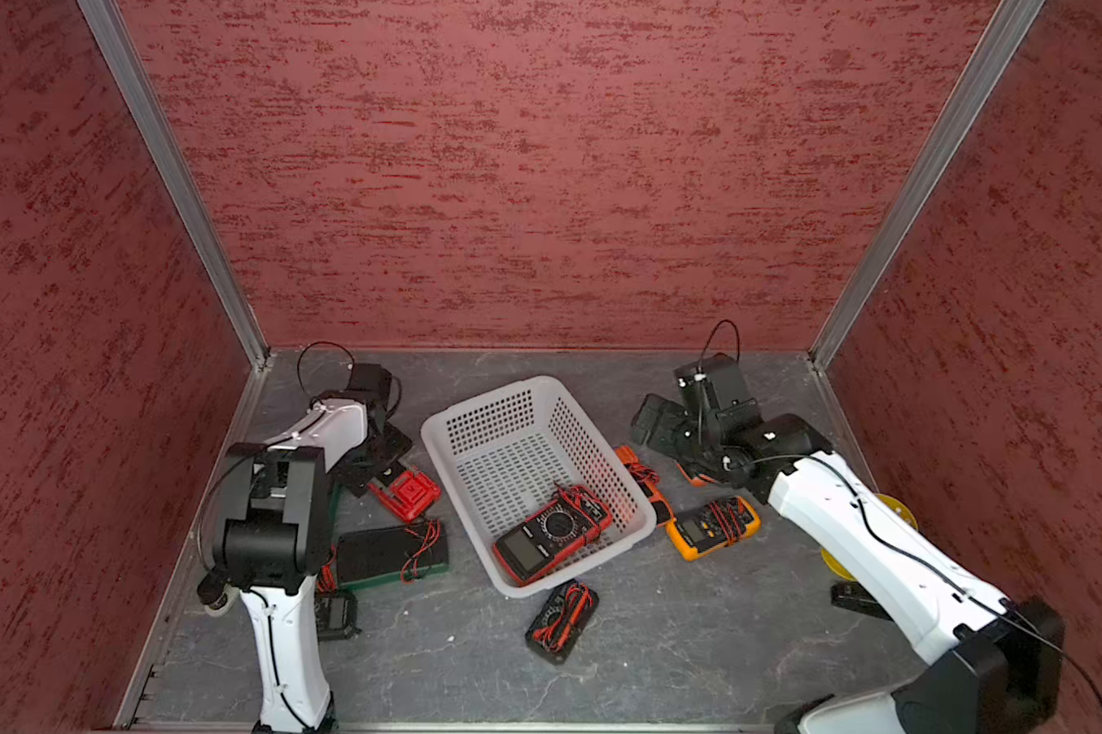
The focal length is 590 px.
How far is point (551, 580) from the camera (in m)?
0.818
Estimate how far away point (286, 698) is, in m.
0.626
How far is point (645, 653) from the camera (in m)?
0.852
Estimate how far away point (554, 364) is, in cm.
122.0
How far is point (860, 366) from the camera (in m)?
1.144
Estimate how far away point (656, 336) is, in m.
1.247
